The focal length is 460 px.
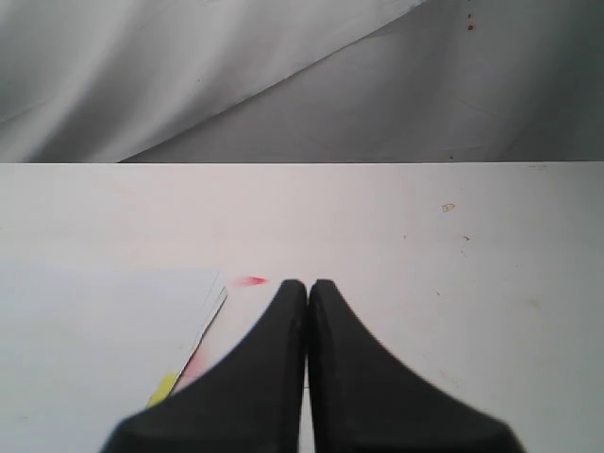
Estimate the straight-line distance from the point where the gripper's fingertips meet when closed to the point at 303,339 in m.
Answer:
0.02

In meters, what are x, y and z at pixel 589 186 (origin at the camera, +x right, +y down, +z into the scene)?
(0.349, -0.025, 0.570)

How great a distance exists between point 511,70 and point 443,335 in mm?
611

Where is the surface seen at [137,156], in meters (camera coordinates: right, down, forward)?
(-0.359, -0.111, 1.022)

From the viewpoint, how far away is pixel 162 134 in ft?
3.22

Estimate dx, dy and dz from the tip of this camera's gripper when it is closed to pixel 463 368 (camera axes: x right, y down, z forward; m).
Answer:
(0.117, 0.085, 0.223)

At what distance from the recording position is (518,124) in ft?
2.80

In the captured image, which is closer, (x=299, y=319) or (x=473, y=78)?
(x=299, y=319)

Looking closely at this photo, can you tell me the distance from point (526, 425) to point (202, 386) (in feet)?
0.99

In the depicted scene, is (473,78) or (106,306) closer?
(106,306)

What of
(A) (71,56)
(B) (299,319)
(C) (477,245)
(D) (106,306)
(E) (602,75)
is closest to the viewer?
(B) (299,319)

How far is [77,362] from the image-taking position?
1.217 feet

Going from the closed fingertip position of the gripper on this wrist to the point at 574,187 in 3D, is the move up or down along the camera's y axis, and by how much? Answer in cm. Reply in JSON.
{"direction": "up", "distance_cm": 5.7}

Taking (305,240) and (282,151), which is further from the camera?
(282,151)

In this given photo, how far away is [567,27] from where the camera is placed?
770 millimetres

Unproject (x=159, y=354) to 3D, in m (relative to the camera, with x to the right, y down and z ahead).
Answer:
(-0.113, 0.117, 0.372)

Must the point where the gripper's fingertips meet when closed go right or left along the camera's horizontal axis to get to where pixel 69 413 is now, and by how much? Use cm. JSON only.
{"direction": "left", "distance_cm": 16.4}

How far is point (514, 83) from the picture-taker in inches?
32.38

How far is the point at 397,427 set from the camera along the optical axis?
5.5 centimetres

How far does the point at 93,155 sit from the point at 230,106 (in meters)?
0.35

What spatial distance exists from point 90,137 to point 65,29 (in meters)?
0.22

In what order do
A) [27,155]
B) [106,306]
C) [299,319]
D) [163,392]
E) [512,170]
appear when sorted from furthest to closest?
1. [27,155]
2. [512,170]
3. [106,306]
4. [163,392]
5. [299,319]

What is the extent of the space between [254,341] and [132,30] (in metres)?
0.90

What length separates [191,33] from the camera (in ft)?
2.79

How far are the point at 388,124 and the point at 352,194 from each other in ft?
1.13

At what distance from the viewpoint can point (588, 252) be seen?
455 millimetres

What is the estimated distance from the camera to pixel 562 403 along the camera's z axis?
312 mm
